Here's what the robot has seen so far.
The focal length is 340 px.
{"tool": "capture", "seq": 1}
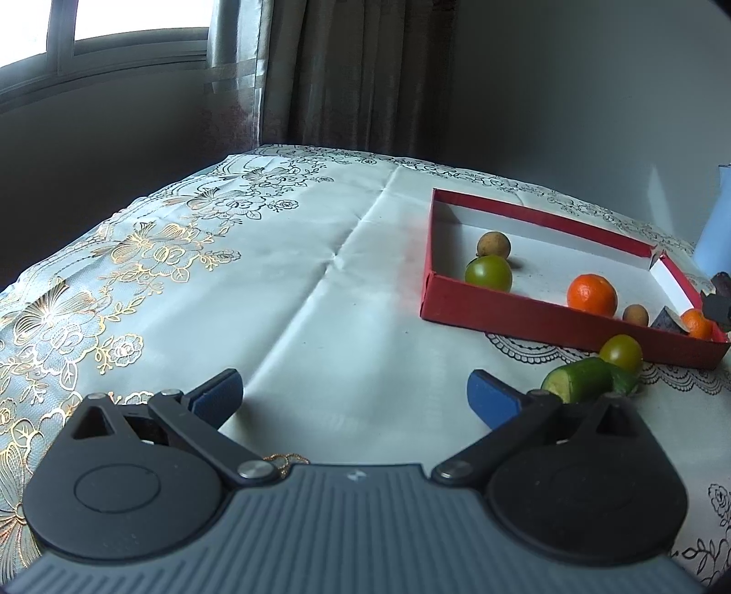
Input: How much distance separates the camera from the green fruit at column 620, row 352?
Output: Around 16.2 cm.
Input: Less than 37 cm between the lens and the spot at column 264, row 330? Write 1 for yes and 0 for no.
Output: 1
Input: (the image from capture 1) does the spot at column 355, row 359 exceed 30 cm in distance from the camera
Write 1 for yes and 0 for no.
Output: 0
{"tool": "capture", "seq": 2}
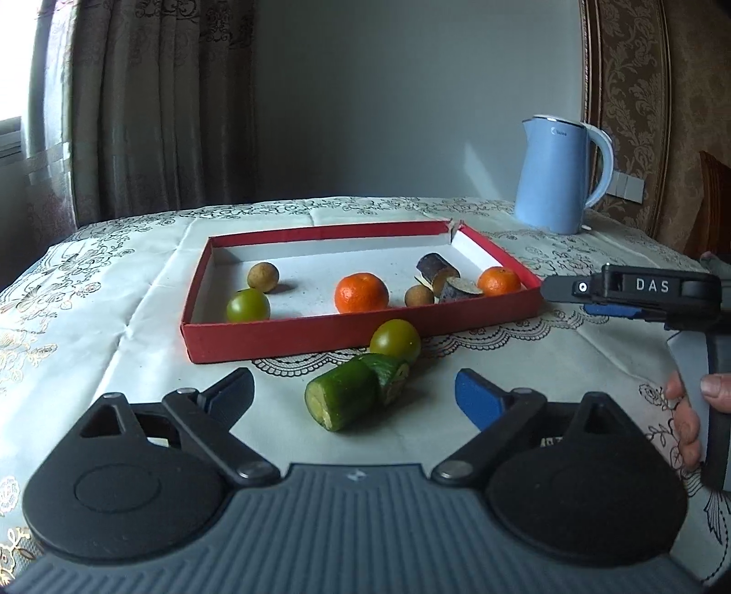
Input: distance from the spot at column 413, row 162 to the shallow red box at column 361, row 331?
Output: Around 106.4 cm.
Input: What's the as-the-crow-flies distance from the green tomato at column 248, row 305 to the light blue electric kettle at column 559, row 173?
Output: Around 60.4 cm.
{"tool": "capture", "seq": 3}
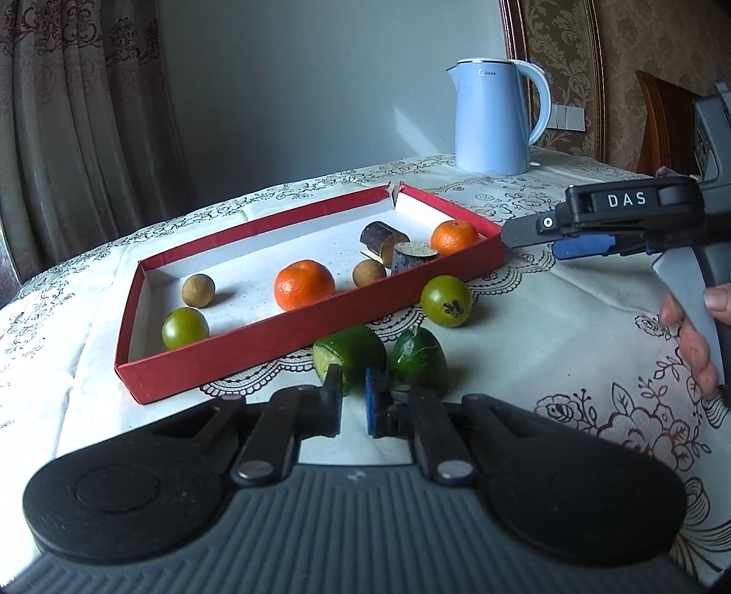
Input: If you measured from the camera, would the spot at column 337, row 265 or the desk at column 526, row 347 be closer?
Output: The desk at column 526, row 347.
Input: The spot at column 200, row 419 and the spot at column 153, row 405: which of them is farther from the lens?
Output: The spot at column 153, row 405.
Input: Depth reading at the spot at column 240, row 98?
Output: Around 104.5 cm.
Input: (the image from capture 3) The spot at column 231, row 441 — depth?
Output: Around 7.5 cm.
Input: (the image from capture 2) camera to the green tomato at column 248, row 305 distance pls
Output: Around 24.7 cm.
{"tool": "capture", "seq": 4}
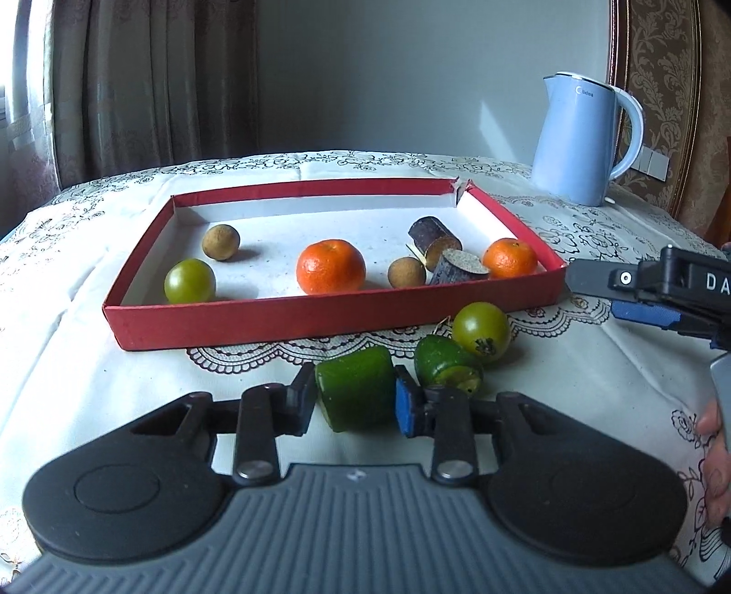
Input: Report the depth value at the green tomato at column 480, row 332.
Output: Around 16.9 cm.
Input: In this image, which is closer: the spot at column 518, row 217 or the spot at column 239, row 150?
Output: The spot at column 518, row 217.
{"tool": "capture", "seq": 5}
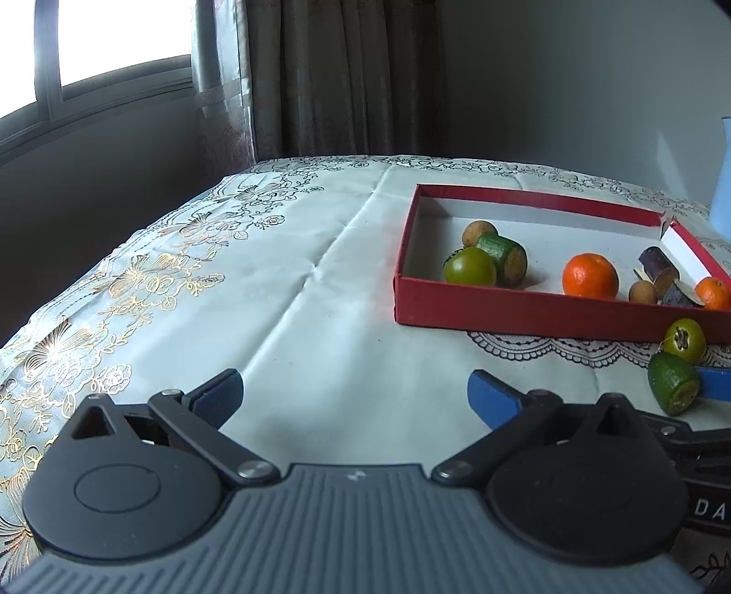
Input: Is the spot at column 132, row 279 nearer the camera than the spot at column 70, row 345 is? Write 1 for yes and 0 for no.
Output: 0
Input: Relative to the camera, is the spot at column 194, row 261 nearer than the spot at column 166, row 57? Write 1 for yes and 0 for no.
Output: 1
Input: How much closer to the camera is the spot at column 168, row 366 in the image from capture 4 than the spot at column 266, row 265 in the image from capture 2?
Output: 14.3 cm.
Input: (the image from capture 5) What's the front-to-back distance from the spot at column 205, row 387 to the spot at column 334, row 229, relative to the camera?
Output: Around 22.4 cm.
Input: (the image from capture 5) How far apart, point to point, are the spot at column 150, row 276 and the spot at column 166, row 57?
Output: Around 69.4 cm.
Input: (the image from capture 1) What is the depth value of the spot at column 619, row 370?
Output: Around 14.8 cm.
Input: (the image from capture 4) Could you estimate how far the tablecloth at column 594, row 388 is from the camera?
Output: Around 16.5 cm.
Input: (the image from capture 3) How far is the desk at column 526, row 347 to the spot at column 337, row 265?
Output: Around 18.3 cm.
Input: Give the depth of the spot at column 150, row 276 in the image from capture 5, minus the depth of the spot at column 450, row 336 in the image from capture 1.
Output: 7.6 cm.
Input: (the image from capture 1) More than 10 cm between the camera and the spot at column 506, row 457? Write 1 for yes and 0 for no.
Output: 0
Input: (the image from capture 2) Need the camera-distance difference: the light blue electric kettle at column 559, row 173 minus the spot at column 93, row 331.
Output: Around 29.9 cm.
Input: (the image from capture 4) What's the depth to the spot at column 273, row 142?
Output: Around 120.7 cm.
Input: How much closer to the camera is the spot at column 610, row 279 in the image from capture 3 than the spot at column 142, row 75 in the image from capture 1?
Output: 28.6 cm.
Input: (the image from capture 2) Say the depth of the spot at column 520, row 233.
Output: Around 54.0 cm.
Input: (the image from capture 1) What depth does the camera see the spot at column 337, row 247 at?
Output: Around 28.7 cm.
